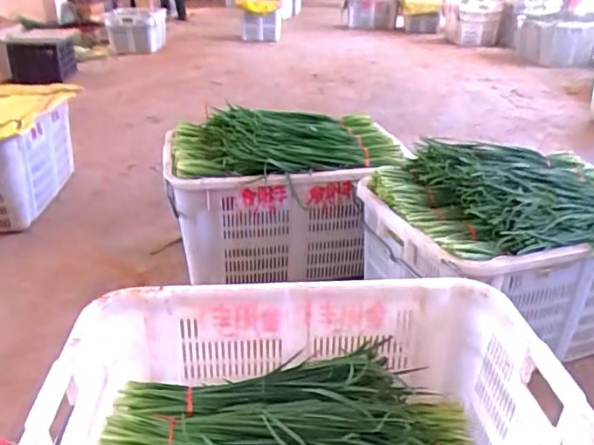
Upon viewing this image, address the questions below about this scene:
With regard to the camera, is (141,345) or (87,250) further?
(87,250)

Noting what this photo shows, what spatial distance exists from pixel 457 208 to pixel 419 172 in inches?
5.76

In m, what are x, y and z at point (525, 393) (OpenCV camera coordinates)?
(0.350, 0.262, 0.832)

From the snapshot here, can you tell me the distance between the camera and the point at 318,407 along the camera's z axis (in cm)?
88.8

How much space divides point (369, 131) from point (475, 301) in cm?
88.7

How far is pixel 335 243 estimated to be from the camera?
158.6 centimetres

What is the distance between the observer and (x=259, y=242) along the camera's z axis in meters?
1.520

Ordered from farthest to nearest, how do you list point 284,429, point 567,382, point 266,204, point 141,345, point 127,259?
point 127,259 > point 266,204 > point 141,345 > point 284,429 > point 567,382

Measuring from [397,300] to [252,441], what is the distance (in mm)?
338

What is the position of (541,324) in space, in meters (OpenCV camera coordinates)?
(0.542, 0.226, 1.203)

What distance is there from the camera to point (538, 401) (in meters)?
0.799

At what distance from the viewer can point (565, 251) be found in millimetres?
1094

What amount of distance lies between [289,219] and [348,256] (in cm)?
23.2

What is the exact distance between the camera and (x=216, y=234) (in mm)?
1470

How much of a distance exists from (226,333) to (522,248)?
0.600 m

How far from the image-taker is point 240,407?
89.3 cm

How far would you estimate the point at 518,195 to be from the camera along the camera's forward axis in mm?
1184

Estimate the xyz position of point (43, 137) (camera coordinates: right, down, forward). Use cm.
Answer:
(-99.6, -33.4, 212.8)

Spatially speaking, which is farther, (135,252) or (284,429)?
(135,252)

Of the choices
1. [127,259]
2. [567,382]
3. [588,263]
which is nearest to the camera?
[567,382]

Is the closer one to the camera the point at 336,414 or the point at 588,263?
the point at 336,414

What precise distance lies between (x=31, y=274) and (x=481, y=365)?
4.547ft

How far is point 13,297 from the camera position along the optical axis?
159.8 cm
